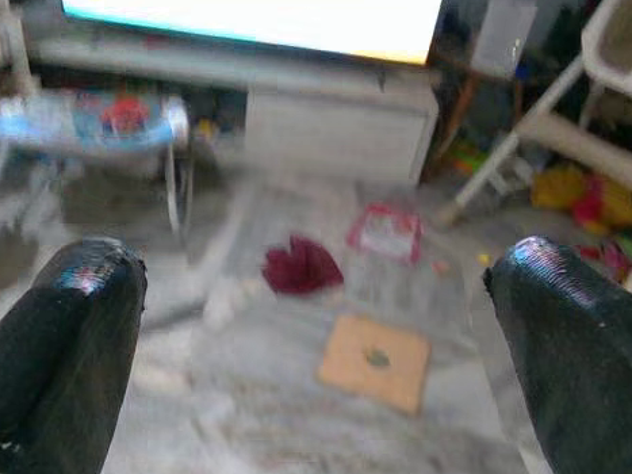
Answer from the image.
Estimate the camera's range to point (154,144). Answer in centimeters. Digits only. 111.4
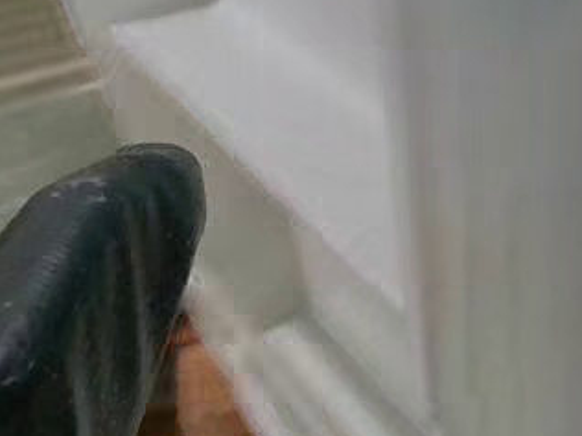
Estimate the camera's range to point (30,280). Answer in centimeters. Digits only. 6.9
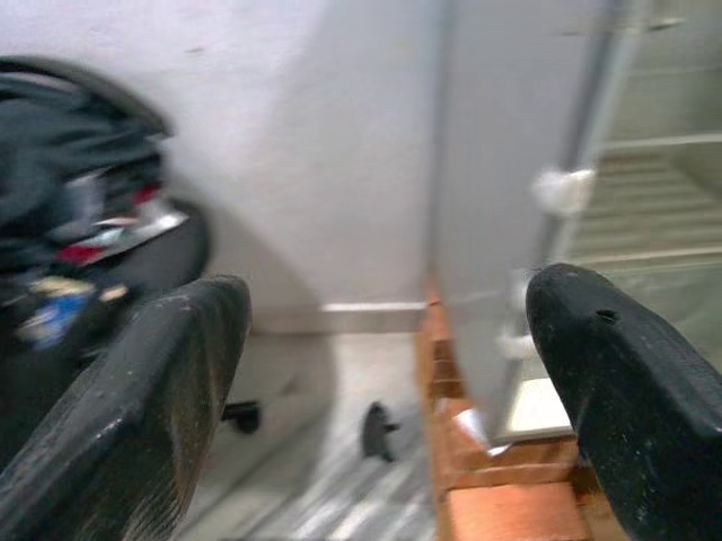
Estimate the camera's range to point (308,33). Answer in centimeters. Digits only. 72.2
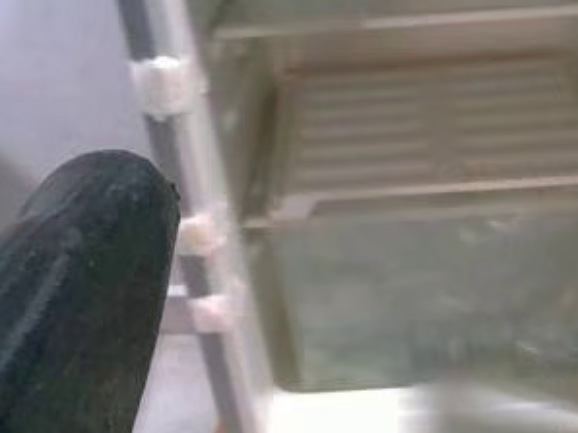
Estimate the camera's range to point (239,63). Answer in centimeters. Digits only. 66.0
